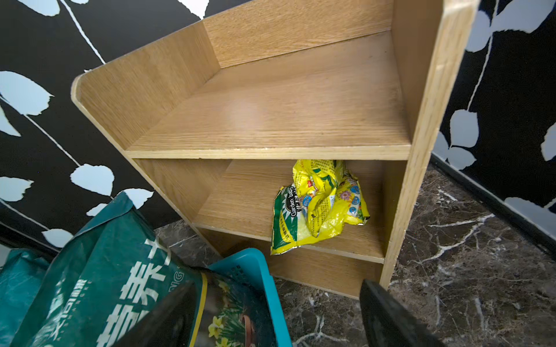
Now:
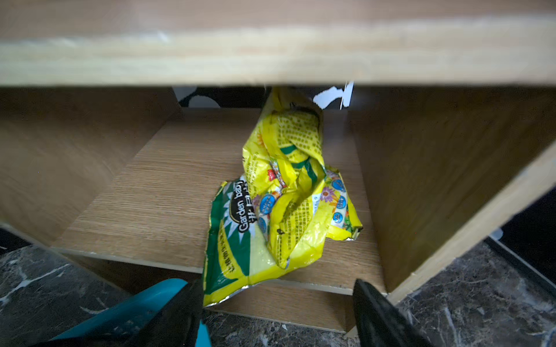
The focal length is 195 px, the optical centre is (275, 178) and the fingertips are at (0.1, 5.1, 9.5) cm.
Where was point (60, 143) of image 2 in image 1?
[195, 167]
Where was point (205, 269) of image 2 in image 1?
[273, 236]
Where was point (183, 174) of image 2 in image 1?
[256, 182]
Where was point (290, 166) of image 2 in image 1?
[320, 179]
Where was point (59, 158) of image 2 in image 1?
[194, 175]
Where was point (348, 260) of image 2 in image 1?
[361, 238]
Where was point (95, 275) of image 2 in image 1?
[208, 243]
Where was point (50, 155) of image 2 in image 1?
[191, 174]
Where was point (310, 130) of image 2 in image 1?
[328, 160]
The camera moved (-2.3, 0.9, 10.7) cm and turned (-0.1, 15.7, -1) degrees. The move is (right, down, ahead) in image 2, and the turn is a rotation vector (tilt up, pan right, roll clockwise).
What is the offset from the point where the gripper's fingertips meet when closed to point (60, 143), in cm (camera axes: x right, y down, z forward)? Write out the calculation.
In image 1: (195, 167)
Lens distortion: small
With the camera's turn undone = (195, 167) rotated by (0.1, -15.7, 1) degrees = (123, 163)
Parallax in x = 123 - 60 = 63 px
Pixels from centre = 123 - 275 = -152 px
Depth = (focal length * move right - pixels from centre * move ahead) / parallax = (195 * (-2.3) - (-152) * 10.7) / 63 = (-448.5 - (-1626.4)) / 63 = 1177.9 / 63 = 18.7 cm
Right of the camera ≈ -20.7 cm
Down from the camera ≈ -3.2 cm
From the fingertips = (right, down, depth) - fingertips = (-20.7, -3.2, 18.7) - (0.1, 5.1, 9.5) = (-20.8, -8.3, 9.2) cm
Between the fingers? no
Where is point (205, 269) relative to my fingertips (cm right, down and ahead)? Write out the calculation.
In image 1: (273, 236)
Lens distortion: small
With the camera's turn undone = (273, 236) rotated by (0.1, -15.7, 1) degrees = (217, 238)
Parallax in y = 238 - 269 = -31 px
Pixels from centre = 238 - 178 = 60 px
Depth = (focal length * move down - pixels from centre * move ahead) / parallax = (195 * 0.9 - 60 * 10.7) / (-31) = (175.5 - 642) / (-31) = -466.5 / (-31) = 15.0 cm
Right of the camera ≈ -5.4 cm
Down from the camera ≈ 6.5 cm
From the fingertips = (right, down, depth) - fingertips = (-5.4, 6.5, 15.0) - (0.1, 5.1, 9.5) = (-5.5, 1.4, 5.5) cm
Between the fingers? no
